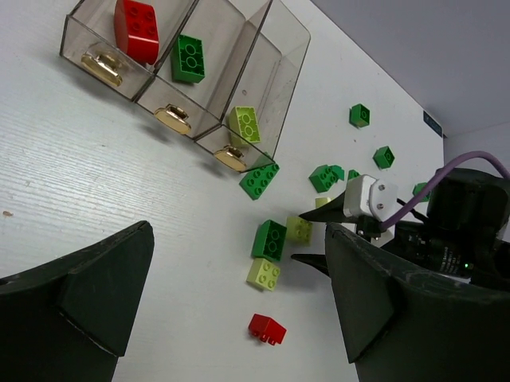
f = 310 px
Q: If a wiper moved rightward across the whole photo, which would it pass later, the red lego located at [137, 39] or the pale yellow-green lego located at [263, 276]?
A: the pale yellow-green lego
Q: Would pushing the red lego located at [137, 39] toward the pale yellow-green lego located at [263, 276] send it rightward in this image?
A: yes
Q: Suppose you tipped the photo onto its side so its top edge faced right. Which of the pale yellow-green lego located at [263, 276] or the dark green lego located at [188, 68] would sit nearer the right edge?
A: the dark green lego
Q: With a dark bar growing down from the image's top, would the dark green lego located at [188, 68] stay uncovered longer than the pale yellow-green lego located at [263, 276]?
A: no
